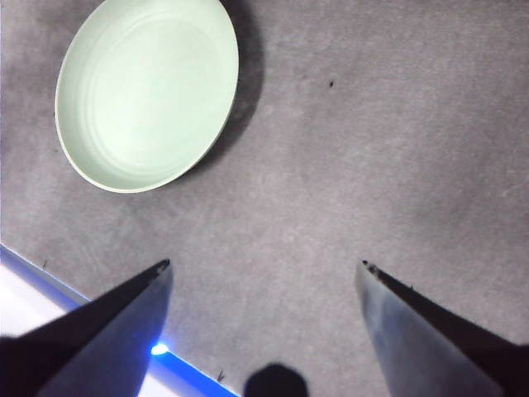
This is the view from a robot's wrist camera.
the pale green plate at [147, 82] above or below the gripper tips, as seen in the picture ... Above
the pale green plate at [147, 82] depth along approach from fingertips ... 10.1 in
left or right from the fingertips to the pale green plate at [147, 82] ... Left
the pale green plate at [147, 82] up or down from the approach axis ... Up
